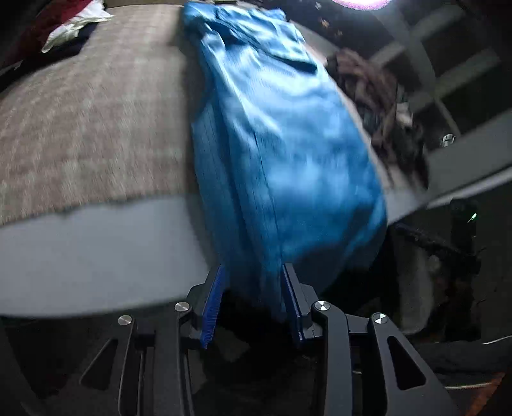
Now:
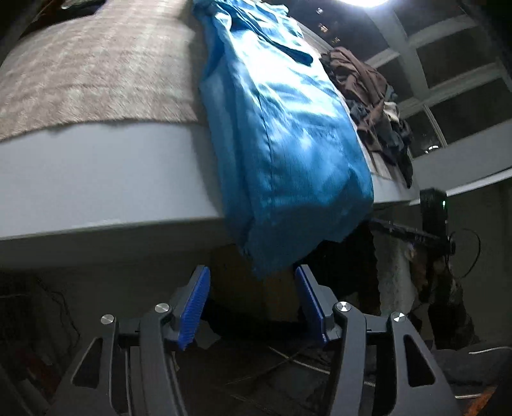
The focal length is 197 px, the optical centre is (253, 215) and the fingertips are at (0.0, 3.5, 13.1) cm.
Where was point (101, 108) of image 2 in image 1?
[101, 183]
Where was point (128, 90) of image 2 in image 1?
[126, 157]
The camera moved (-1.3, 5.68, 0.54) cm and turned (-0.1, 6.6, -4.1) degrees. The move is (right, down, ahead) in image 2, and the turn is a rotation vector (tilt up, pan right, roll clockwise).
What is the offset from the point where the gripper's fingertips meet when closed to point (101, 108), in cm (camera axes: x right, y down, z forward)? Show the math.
Match in image 1: (101, 183)
Lens distortion: too large to triangulate
Depth ≈ 11.5 cm
Right of the camera ≈ -13.5 cm
Down from the camera ≈ -9.6 cm
Offset = (right, down, depth) - fingertips = (-13.5, -9.6, 11.5) - (0.0, 3.5, 13.1) = (-13.5, -13.1, -1.6) cm
If I closed now, would that point be between the fingertips? no
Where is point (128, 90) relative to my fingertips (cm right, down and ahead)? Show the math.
Match in image 1: (126, 157)
Lens distortion: too large to triangulate
Depth ≈ 13.3 cm
Right of the camera ≈ -12.1 cm
Down from the camera ≈ -12.3 cm
Offset = (right, down, depth) - fingertips = (-12.1, -12.3, 13.3) - (0.0, 3.5, 13.1) = (-12.1, -15.8, 0.2) cm
If I closed now, would that point be between the fingertips? no
